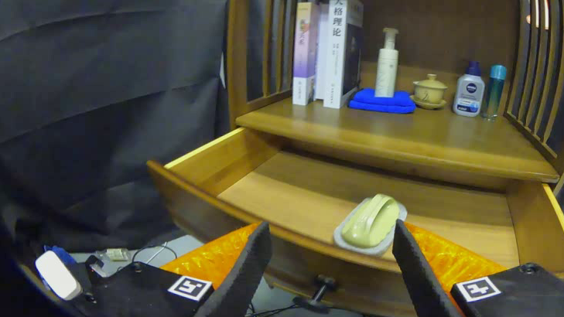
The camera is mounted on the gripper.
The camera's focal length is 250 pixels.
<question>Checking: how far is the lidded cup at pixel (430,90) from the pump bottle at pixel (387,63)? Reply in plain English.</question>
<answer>Best guess: 0.117 m.</answer>
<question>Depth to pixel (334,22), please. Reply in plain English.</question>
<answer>I'd estimate 0.406 m.</answer>
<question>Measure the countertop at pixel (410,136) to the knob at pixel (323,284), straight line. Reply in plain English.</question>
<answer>It comes to 0.273 m.</answer>
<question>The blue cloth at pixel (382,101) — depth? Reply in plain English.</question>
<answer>Depth: 0.458 m.</answer>
